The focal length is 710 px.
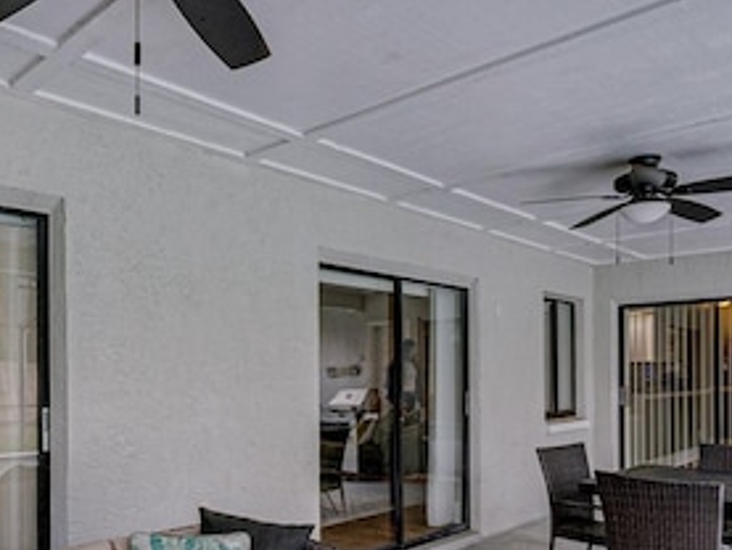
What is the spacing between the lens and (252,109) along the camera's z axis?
10.9 feet

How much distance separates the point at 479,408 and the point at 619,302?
2530 mm

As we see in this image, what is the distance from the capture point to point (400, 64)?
291 cm

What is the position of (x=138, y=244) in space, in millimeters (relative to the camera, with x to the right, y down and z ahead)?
(-1125, -127, 3454)

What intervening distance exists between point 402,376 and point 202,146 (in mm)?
2309

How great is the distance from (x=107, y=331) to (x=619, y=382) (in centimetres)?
578

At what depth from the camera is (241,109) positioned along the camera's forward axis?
131 inches

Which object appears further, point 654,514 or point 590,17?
point 654,514

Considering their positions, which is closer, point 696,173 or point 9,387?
point 9,387

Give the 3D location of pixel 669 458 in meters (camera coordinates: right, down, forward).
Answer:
(3.26, 2.05, 7.76)

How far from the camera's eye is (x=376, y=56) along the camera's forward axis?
283 centimetres

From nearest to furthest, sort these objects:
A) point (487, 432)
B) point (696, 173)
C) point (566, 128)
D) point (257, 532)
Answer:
point (257, 532), point (566, 128), point (696, 173), point (487, 432)

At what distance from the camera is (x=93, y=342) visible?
3189mm

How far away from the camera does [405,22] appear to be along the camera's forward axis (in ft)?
8.48

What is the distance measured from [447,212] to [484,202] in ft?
1.18

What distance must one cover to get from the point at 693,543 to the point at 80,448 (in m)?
2.86

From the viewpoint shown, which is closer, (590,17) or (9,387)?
(590,17)

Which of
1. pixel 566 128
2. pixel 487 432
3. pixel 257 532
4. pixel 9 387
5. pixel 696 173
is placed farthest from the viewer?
pixel 487 432

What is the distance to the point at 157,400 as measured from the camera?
340 centimetres

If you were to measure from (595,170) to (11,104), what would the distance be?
10.1ft

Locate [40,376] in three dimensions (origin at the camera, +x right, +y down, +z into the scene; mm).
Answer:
(-1508, 480, 3133)

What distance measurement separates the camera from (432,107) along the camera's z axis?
3.32 meters

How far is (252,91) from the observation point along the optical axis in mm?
3132
